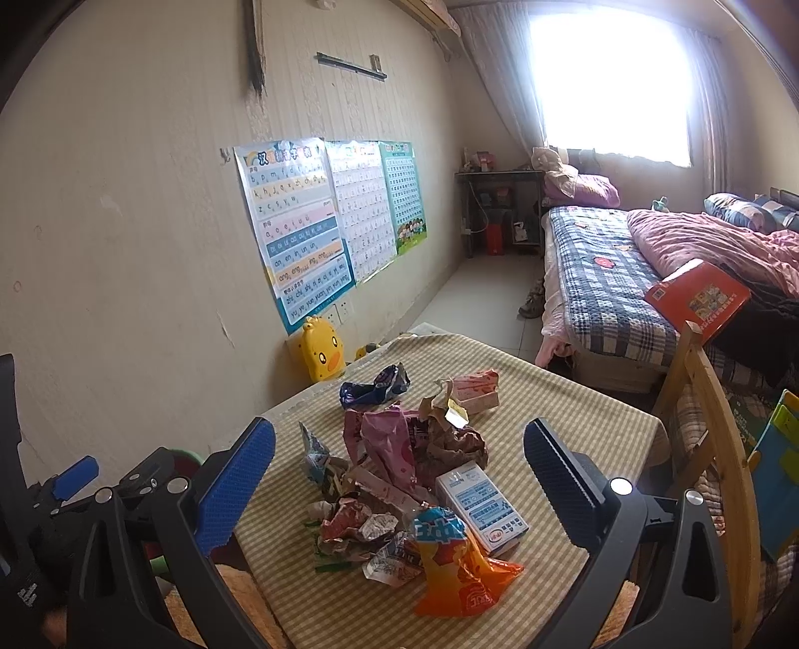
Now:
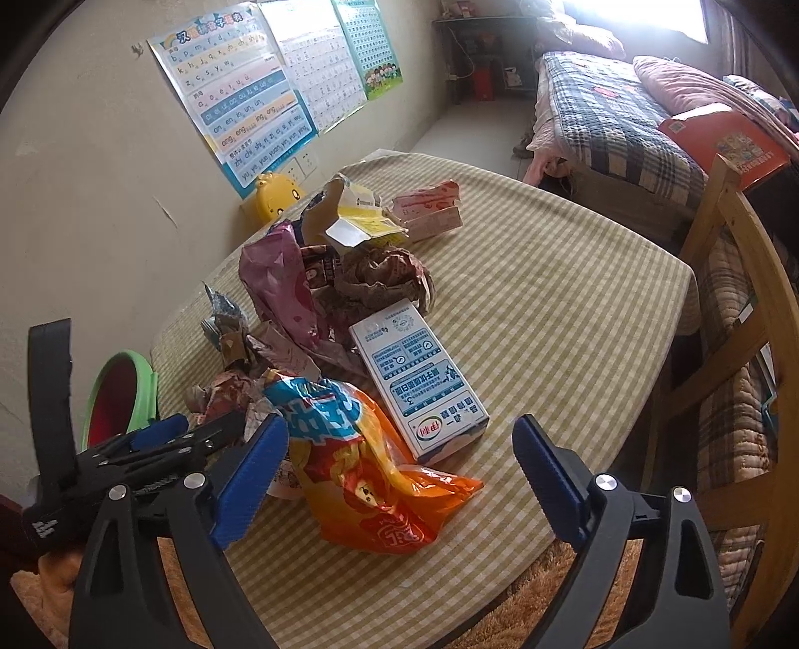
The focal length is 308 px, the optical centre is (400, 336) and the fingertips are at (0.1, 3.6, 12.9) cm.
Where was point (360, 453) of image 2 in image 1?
[468, 547]
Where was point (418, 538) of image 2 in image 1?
[489, 600]
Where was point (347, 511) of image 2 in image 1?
[455, 582]
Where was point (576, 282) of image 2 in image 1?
[576, 444]
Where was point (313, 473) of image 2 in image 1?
[440, 560]
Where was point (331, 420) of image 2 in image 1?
[456, 529]
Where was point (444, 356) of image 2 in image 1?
[500, 496]
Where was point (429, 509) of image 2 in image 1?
[495, 582]
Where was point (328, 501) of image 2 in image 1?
[444, 576]
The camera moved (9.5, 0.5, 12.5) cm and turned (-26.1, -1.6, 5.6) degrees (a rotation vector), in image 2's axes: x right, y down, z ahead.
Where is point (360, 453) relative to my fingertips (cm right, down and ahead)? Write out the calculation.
Same point in image 1: (468, 547)
Lens distortion: too large to triangulate
Estimated depth ≈ 14.2 cm
Right of the camera ≈ -1.9 cm
Down from the camera ≈ 5.7 cm
Offset = (right, down, depth) - fingertips = (-1.9, 5.7, 14.2) - (0.1, 3.6, 12.9) = (-2.0, 2.1, 1.3) cm
Is that point where the fingertips would close? no
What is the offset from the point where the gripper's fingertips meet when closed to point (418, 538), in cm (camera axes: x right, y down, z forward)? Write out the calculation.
Same point in image 1: (489, 600)
Lens distortion: too large to triangulate
Estimated depth ≈ 15.1 cm
Right of the camera ≈ 1.0 cm
Down from the camera ≈ 11.8 cm
Offset = (right, down, depth) - fingertips = (1.0, 11.8, 15.1) - (0.1, 3.6, 12.9) = (0.9, 8.2, 2.2) cm
Is that point where the fingertips would close? no
